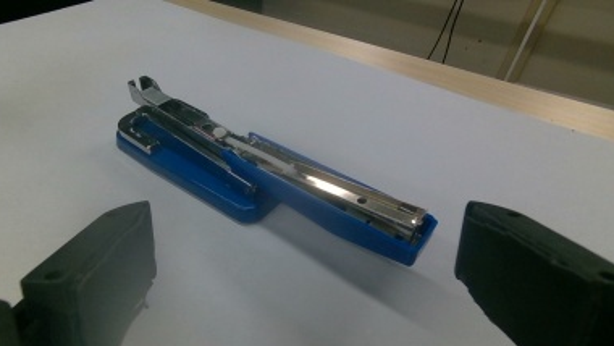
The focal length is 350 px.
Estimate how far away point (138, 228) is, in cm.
8.1
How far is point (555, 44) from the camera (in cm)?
110.0
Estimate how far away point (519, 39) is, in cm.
114.2
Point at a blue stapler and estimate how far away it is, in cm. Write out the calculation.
Position in the image: (241, 172)
Edge pixels: (249, 223), (285, 147)
Apparent size = √((285 - 249)² + (223 - 147)²) = 84 px
True size ≈ 4.7 cm
Depth = focal length · true size / apparent size = 350 · 4.7 / 84 = 19.6 cm
